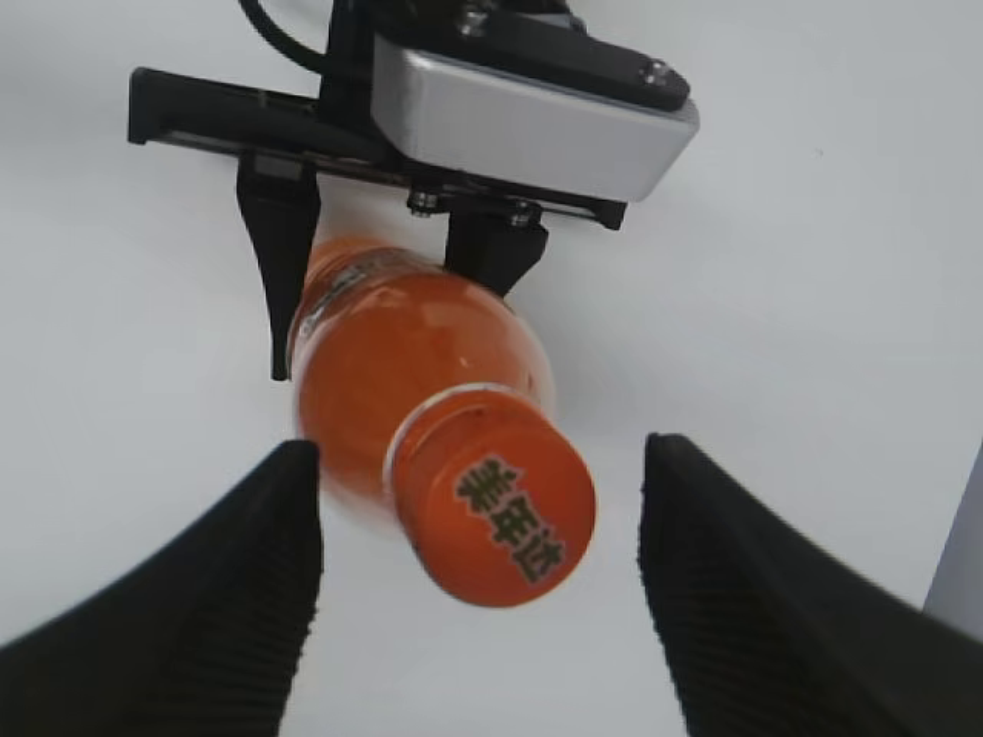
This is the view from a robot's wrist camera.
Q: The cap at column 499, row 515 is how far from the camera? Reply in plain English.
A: Measured from the camera, the cap at column 499, row 515 is 11.5 cm away.
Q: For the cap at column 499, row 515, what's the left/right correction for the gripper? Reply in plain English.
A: The side offset from the fingertips to the cap at column 499, row 515 works out to 0.2 cm to the right.
